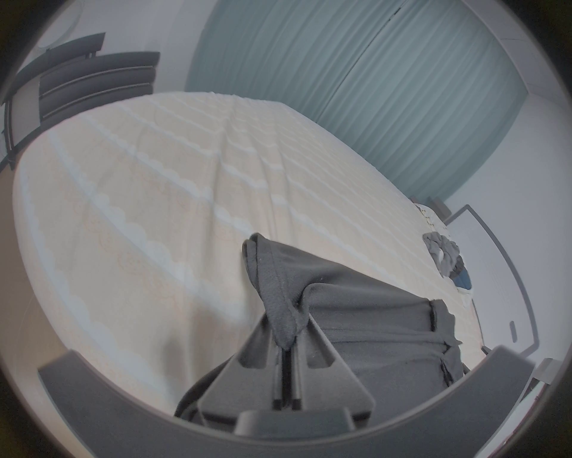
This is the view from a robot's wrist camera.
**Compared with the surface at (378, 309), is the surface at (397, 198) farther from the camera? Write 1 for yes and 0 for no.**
1

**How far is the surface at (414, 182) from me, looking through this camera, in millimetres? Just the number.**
1338

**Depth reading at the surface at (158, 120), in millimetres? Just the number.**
188

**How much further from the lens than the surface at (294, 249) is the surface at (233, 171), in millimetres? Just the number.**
30

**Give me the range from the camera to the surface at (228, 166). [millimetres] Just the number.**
199

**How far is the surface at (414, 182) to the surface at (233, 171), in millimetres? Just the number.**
1908

